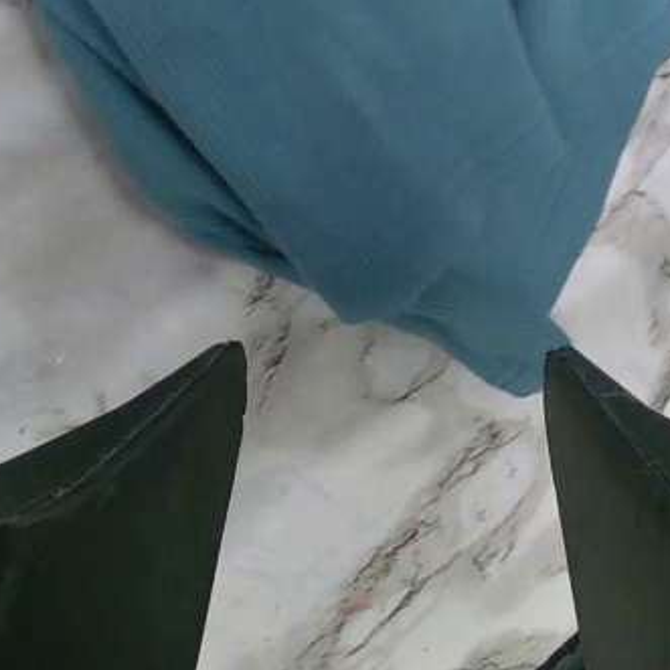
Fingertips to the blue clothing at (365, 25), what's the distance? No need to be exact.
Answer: Roughly 3 inches
